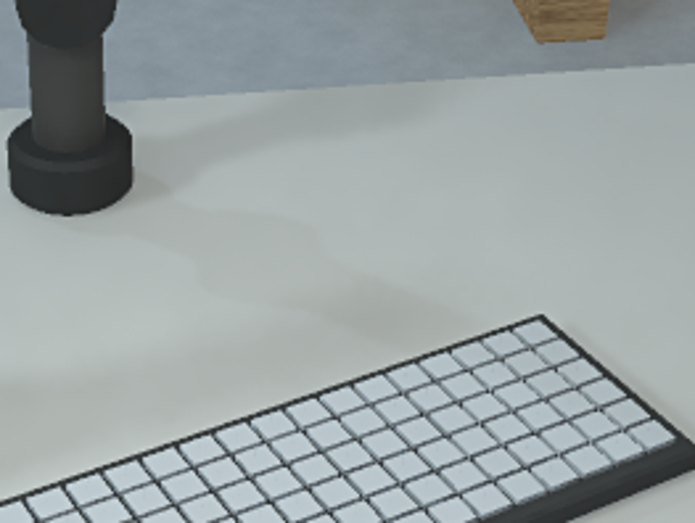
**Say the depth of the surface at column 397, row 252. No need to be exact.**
1134 mm

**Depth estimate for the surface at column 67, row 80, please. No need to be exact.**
1121 mm

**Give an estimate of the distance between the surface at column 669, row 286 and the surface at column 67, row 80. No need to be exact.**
347 mm

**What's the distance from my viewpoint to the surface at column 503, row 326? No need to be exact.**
1077 mm

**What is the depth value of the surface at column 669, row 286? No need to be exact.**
1112 mm

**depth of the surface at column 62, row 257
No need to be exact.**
1121 mm

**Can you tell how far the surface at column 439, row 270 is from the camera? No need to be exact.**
1119 mm

